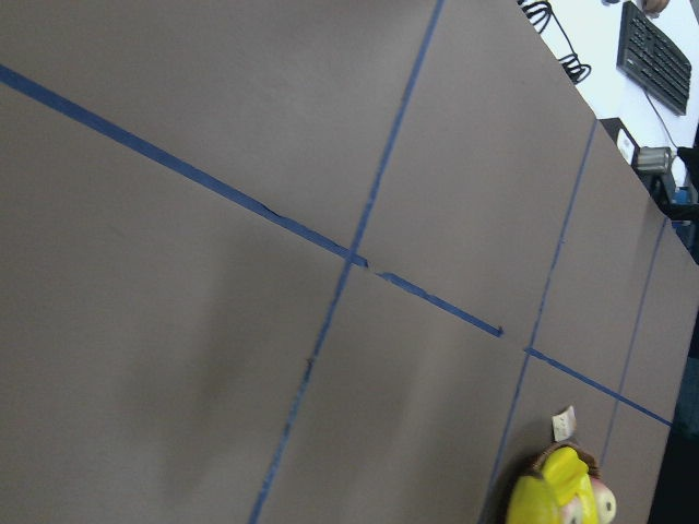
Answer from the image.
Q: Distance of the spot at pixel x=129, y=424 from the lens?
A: The estimated depth of the spot at pixel x=129, y=424 from the camera is 0.371 m.
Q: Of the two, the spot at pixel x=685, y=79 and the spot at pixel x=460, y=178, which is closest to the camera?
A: In the depth comparison of the spot at pixel x=685, y=79 and the spot at pixel x=460, y=178, the closer one is the spot at pixel x=460, y=178.
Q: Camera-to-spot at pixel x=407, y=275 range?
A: The distance between the lens and the spot at pixel x=407, y=275 is 0.559 m.
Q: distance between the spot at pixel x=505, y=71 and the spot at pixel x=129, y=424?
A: The segment joining the spot at pixel x=505, y=71 and the spot at pixel x=129, y=424 has a length of 0.578 m.
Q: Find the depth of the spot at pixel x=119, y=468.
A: As far as I can tell, the spot at pixel x=119, y=468 is 0.369 m from the camera.
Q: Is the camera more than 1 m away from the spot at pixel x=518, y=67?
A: nope
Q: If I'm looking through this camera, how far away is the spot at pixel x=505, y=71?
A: Relative to the camera, the spot at pixel x=505, y=71 sits at a depth of 0.645 m.
